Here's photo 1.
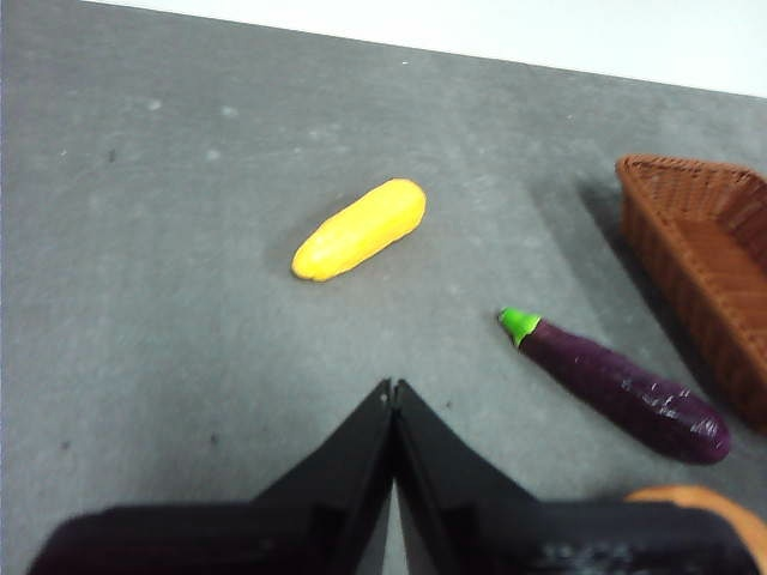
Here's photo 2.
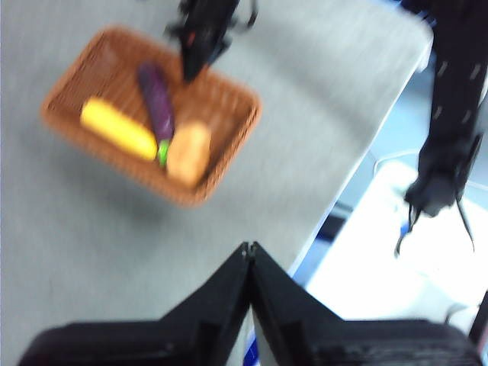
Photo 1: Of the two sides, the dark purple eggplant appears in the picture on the right.
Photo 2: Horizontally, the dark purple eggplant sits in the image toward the left.
